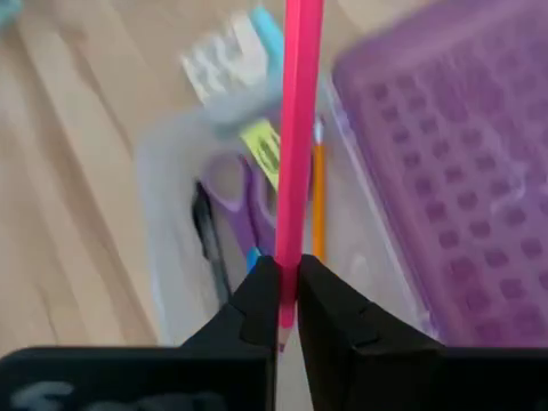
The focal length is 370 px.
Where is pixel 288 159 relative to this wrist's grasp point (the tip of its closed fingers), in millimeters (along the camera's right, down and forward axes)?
(0, -30, -23)

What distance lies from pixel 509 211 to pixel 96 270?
0.868ft

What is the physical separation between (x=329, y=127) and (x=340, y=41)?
0.069 meters

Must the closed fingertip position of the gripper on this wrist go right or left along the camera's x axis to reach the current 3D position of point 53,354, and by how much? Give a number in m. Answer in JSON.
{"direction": "left", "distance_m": 0.024}

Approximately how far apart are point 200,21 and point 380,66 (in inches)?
6.01

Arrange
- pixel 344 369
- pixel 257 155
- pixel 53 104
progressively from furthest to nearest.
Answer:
pixel 53 104 → pixel 257 155 → pixel 344 369

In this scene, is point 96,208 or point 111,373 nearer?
point 111,373

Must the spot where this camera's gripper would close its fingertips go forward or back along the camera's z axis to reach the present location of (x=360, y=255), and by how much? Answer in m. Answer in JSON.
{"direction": "forward", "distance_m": 0.108}

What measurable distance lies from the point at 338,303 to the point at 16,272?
11.74 inches

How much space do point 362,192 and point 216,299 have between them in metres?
0.112

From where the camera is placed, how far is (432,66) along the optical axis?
23.6 cm

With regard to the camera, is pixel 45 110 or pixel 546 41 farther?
pixel 45 110

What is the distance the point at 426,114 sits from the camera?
229mm

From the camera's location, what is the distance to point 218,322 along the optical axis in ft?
0.216

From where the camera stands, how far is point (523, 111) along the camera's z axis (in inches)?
8.51

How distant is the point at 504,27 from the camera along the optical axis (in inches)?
9.09

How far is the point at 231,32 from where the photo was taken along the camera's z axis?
0.271 m

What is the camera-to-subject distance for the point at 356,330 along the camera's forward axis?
0.064 metres

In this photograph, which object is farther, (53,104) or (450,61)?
(53,104)

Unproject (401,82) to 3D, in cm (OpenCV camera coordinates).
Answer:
(8.0, -7.7, 23.8)

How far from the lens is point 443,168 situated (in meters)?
0.218

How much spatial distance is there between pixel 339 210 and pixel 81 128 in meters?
0.224

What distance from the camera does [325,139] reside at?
0.235m

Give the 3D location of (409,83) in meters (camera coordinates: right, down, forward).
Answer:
(0.084, -0.076, 0.237)

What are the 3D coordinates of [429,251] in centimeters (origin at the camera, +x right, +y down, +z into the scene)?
(8.5, 2.5, 20.8)

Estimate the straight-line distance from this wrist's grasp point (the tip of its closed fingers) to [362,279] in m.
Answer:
0.116

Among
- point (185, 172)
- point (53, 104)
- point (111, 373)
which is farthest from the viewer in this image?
point (53, 104)
